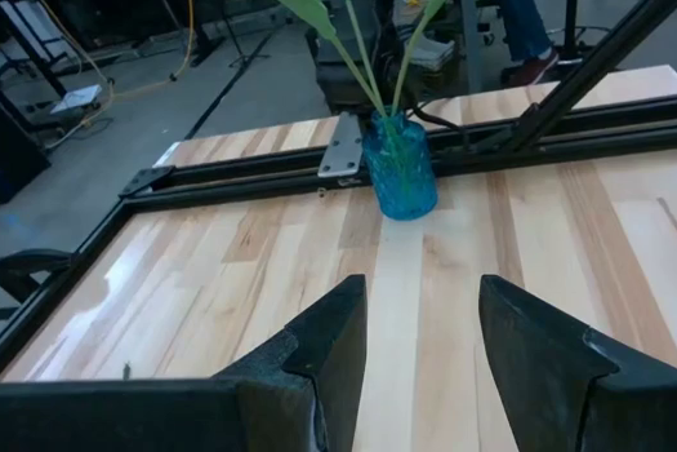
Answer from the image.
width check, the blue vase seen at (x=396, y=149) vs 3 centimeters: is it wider Yep.
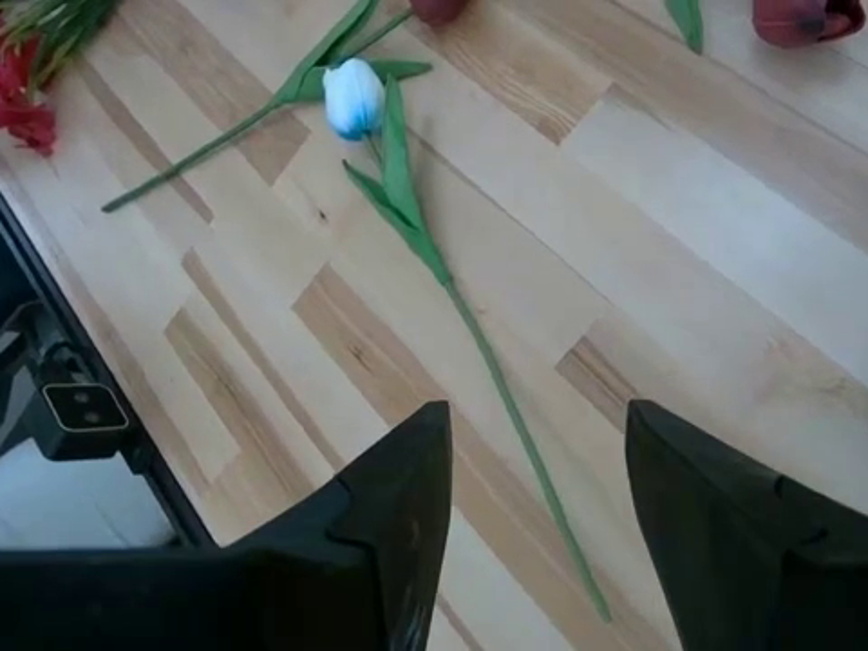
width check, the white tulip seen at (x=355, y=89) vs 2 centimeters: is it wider Yep.
